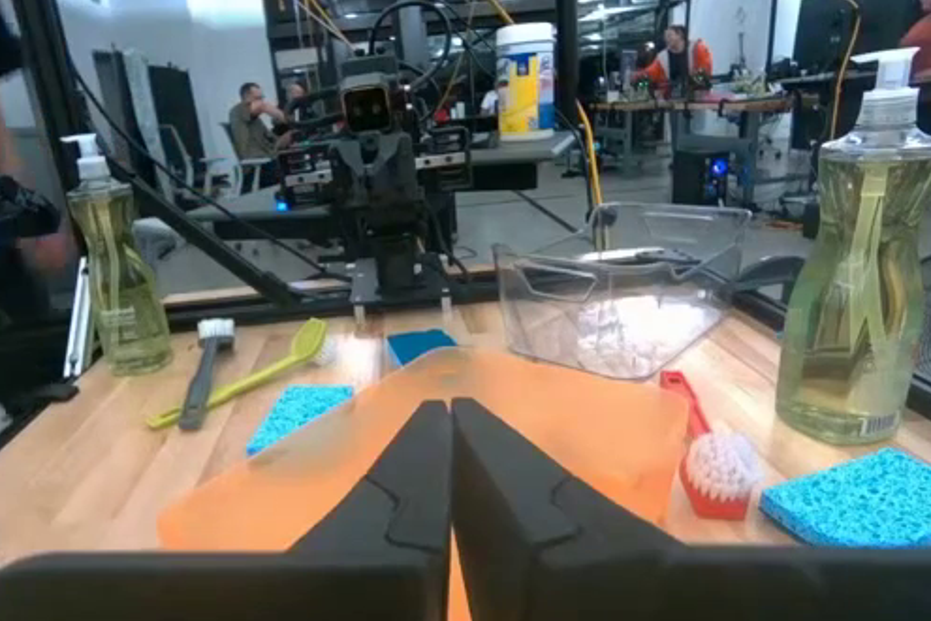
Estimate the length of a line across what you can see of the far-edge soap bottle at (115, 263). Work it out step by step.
Physical size ≈ 24.7 cm
Opposite edges: (82, 136), (144, 372)
Size in the image = √((144 − 82)² + (372 − 136)²) = 244 px
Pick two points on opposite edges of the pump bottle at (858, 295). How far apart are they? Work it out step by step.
Physical size ≈ 24.6 cm
Opposite edges: (833, 441), (902, 50)
Size in the image = √((902 − 833)² + (441 − 50)²) = 397 px
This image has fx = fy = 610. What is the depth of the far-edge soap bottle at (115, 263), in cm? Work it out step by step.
Distance from the camera = focal length × physical size ÷ size in the image = 610 × 24.7 ÷ 244 = 61.8 cm
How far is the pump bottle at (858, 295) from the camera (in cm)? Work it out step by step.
Distance from the camera = focal length × physical size ÷ size in the image = 610 × 24.6 ÷ 397 = 37.8 cm
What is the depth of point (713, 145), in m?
4.773
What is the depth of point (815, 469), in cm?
38.5
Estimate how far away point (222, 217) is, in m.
1.251
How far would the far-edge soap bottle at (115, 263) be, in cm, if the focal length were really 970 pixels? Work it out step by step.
Distance from the camera = focal length × physical size ÷ size in the image = 970 × 24.7 ÷ 244 = 98.2 cm
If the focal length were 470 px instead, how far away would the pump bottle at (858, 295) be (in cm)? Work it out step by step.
Distance from the camera = focal length × physical size ÷ size in the image = 470 × 24.6 ÷ 397 = 29.1 cm
